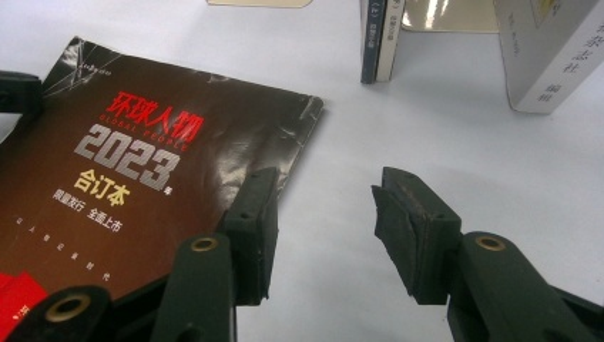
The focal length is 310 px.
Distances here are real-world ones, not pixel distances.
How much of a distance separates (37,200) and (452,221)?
0.753 ft

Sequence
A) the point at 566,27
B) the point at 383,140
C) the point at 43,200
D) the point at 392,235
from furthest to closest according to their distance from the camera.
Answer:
the point at 43,200
the point at 383,140
the point at 566,27
the point at 392,235

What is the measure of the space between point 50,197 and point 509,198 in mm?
249

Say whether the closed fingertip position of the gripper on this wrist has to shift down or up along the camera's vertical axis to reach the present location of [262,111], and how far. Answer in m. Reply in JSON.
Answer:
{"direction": "up", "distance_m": 0.041}

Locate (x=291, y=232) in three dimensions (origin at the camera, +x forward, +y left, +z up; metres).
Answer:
(0.148, 0.005, -0.029)

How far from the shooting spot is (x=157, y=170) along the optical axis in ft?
0.584

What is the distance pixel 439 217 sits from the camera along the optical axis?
0.230 ft

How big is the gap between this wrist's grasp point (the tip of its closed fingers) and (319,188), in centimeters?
4.2

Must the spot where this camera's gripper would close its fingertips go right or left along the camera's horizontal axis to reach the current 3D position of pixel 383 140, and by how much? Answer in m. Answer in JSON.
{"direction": "right", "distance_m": 0.033}

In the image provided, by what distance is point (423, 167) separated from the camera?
0.484 feet

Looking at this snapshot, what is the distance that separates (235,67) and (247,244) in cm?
15.9

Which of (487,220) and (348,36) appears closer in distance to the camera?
(487,220)

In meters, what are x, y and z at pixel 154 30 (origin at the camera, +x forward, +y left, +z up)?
(0.239, 0.114, 0.110)

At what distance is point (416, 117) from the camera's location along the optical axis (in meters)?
0.159

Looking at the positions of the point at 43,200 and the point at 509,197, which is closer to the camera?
the point at 509,197

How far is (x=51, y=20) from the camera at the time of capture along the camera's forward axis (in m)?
0.281

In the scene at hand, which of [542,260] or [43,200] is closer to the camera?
[542,260]

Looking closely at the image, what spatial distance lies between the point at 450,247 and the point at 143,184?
16.4 centimetres

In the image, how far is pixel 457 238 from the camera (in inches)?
2.72

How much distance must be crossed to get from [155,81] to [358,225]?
6.49 inches

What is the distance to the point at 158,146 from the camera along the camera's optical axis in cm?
18.5

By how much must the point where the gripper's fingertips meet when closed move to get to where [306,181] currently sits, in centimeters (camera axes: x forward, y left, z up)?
(4.5, 0.6, 0.1)

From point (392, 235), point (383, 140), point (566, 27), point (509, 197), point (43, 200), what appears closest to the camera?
point (392, 235)

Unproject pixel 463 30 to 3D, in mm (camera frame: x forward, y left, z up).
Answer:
(175, -92, 80)

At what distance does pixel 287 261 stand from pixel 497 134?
11.6cm

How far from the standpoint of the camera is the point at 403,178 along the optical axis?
0.089 m

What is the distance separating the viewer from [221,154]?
0.568 feet
